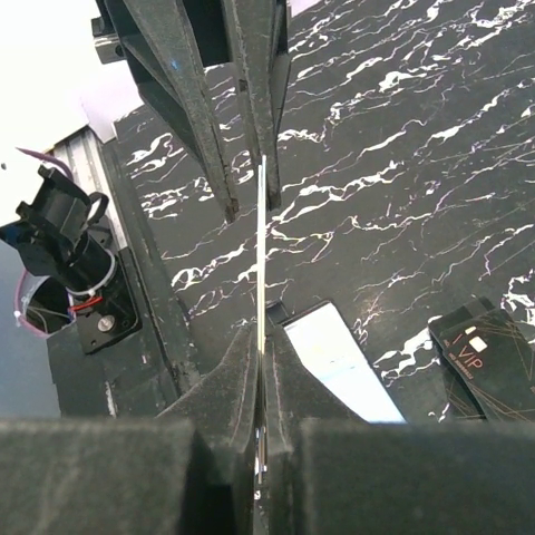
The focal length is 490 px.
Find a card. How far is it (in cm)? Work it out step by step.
Position in the image: (522, 392)
Edges: (475, 401), (533, 350)
Apparent size = √((533 − 475)² + (401 − 350)²) = 77 px
True size ≈ 5.8 cm
Depth = focal length × true size ÷ apparent size = 490 × 5.8 ÷ 77 = 36.9 cm
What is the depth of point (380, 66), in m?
0.63
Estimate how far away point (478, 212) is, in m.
0.46
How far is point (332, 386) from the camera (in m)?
0.40
